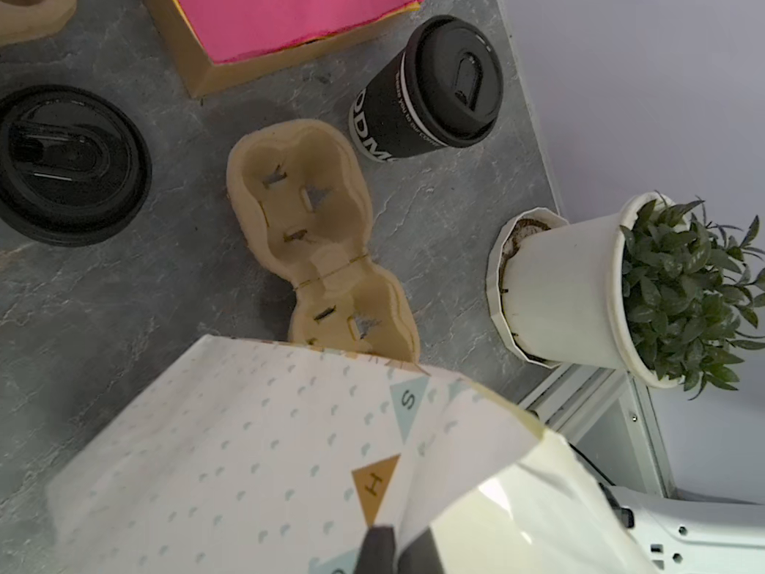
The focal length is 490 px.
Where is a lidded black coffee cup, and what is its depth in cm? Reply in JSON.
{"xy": [435, 92], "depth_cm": 33.7}
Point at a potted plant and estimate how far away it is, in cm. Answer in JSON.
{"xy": [626, 284], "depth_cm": 41.2}
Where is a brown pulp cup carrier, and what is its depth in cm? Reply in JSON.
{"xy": [320, 236], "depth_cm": 37.2}
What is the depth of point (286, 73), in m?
0.406
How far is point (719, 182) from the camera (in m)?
0.503
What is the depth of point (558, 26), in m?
0.549
